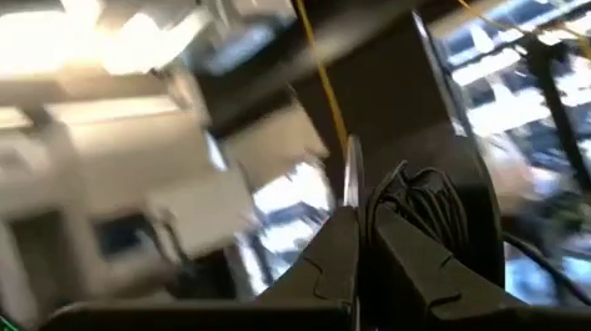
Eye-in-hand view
### Along the camera's viewing axis, how much farther is the point at (264, 62) than the point at (67, 10)? I need it in m. Digits only.
1.24

### Determine the distance from the point at (485, 90) to the point at (352, 210). I need it in m. Digits only.
3.51

### What's the difference between how far the point at (317, 11) is and how far the point at (485, 90) is from the camera? I need it in m. Digits only.
0.55

### The point at (74, 138) is how far from the camera? I need it in m. Digits only.
3.89

### Of the point at (352, 210) and the point at (511, 64), is the latter farther from the camera? (yes/no)
yes

### How far are the point at (264, 62) and the point at (67, 10) from each other? I need it in m. Digits only.
1.82

